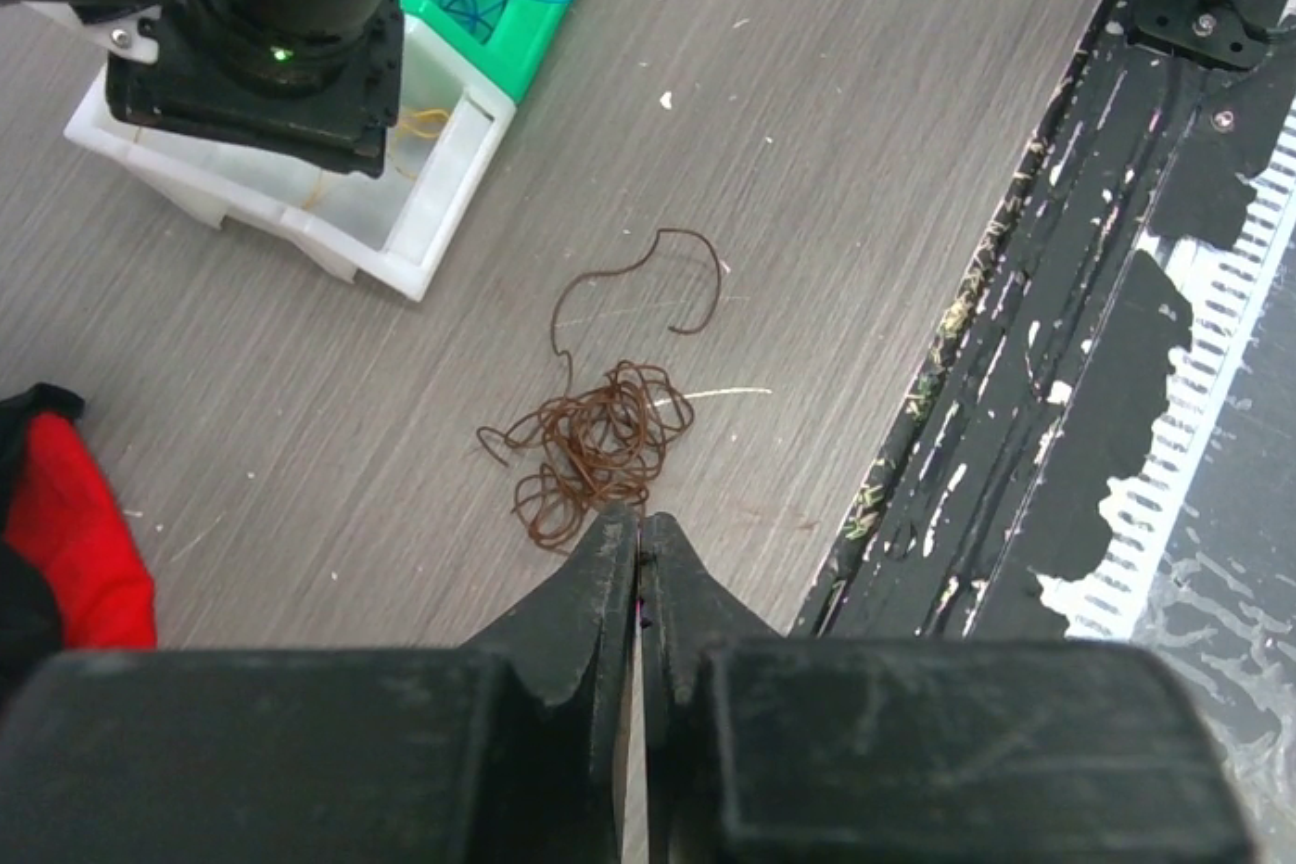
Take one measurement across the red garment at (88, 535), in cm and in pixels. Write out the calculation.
Physical size ≈ 5.1 cm
Edges: (30, 563), (122, 519)
Apparent size = √((122 - 30)² + (563 - 519)²) = 102 px
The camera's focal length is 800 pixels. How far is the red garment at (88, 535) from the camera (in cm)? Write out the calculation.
Distance = focal length · physical size / apparent size = 800 · 5.1 / 102 = 40.0 cm
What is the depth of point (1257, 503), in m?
0.385
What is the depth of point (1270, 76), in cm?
42.8
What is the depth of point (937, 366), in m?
0.413
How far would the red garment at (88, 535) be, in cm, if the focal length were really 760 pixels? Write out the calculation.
Distance = focal length · physical size / apparent size = 760 · 5.1 / 102 = 38.0 cm
